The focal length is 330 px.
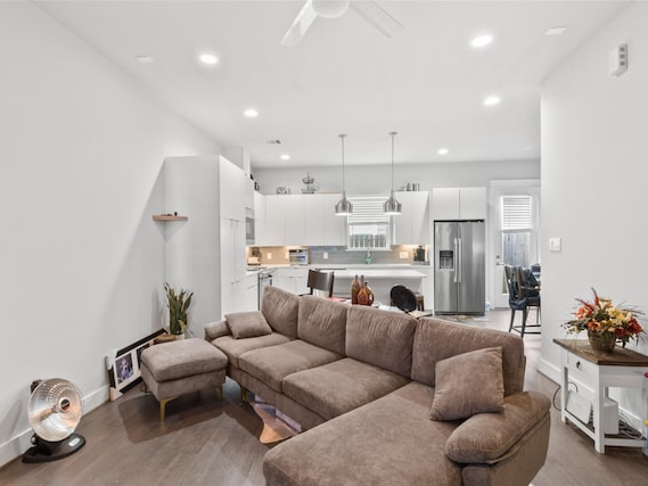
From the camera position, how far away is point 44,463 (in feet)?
7.26

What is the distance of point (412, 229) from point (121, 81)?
17.0 feet

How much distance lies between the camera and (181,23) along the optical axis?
2.55 meters

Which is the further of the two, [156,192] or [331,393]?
[156,192]

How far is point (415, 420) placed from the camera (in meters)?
1.71

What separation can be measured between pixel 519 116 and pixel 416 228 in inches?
110

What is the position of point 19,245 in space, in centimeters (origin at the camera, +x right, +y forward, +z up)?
(-202, 232, -2)

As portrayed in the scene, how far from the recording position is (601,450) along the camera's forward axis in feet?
6.83

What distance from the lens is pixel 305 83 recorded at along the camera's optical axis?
3472 mm

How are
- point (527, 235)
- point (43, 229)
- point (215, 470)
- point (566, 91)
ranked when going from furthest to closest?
point (527, 235)
point (566, 91)
point (43, 229)
point (215, 470)

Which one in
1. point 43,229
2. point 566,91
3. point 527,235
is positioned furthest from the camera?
point 527,235

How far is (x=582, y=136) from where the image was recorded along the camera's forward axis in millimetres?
2780

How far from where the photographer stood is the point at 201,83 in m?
3.51

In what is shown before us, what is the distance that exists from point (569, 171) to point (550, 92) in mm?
895

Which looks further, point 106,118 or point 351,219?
point 351,219

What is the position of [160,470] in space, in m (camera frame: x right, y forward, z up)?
(-1.00, 2.09, -1.39)

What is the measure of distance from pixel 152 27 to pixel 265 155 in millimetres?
3729

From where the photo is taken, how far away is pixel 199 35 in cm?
270

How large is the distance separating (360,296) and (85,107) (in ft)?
9.26

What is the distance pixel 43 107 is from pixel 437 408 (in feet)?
10.7

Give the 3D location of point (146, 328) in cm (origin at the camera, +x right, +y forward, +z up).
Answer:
(-188, 365, -91)

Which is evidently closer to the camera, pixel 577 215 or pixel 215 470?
pixel 215 470

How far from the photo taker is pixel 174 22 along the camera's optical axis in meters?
2.54
